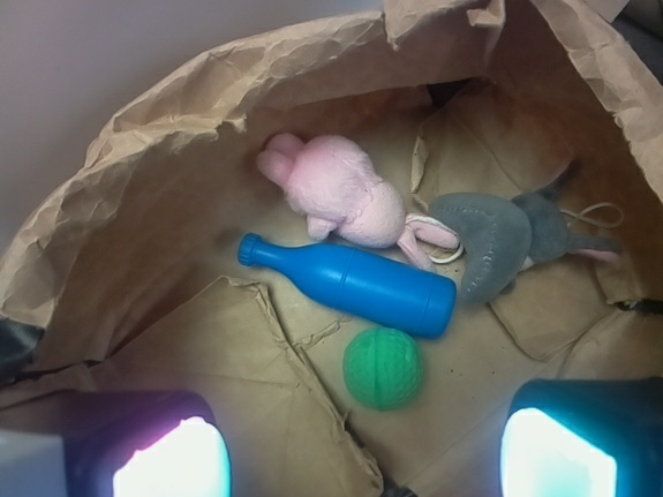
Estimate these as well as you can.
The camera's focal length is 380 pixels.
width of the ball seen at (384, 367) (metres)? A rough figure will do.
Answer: 0.04 m
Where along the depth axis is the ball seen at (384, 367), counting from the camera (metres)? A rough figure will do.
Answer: 0.17 m
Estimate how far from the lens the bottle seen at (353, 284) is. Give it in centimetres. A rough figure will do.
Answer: 18 cm
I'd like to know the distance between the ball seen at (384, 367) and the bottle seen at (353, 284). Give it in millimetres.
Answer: 42 mm
